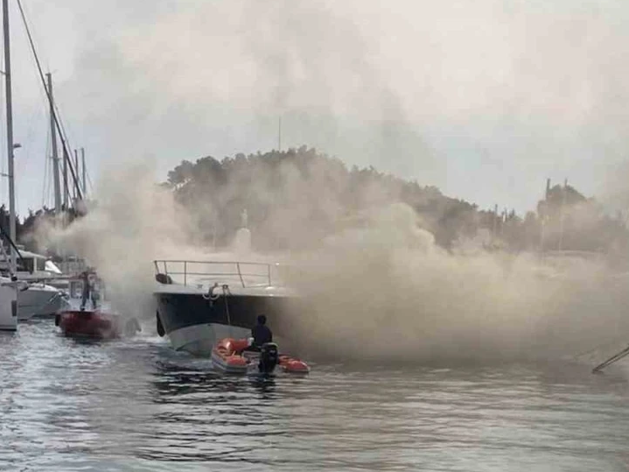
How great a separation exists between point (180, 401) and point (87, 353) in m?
15.5

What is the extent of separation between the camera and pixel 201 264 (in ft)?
165

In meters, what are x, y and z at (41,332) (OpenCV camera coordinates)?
(-11.24, 3.96, 55.50)

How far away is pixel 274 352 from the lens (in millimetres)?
33904

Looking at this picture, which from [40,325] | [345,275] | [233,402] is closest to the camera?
[233,402]

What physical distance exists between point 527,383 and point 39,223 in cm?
5017

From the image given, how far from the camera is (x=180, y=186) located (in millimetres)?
59124

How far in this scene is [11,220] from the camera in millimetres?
60224

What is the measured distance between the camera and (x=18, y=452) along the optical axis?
20.9m

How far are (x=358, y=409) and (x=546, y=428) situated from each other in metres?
4.22

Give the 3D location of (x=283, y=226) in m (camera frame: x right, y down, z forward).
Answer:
(-1.15, -0.36, 50.71)

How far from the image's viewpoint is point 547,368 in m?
38.8

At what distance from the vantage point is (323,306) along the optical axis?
4253 centimetres

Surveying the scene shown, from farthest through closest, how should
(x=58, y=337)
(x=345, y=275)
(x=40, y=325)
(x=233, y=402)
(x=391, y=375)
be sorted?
(x=40, y=325) > (x=58, y=337) > (x=345, y=275) > (x=391, y=375) > (x=233, y=402)

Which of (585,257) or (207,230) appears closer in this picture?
(585,257)

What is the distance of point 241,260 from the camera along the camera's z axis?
50.9 m

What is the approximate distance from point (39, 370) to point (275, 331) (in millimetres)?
8168

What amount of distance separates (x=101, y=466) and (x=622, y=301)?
28.5m

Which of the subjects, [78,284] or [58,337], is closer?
[58,337]

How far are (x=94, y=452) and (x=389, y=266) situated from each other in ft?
78.3

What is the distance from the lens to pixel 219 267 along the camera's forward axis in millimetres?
50071

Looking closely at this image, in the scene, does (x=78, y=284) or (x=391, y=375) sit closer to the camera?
(x=391, y=375)

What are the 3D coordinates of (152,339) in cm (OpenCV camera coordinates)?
(-630, 402, 5257)
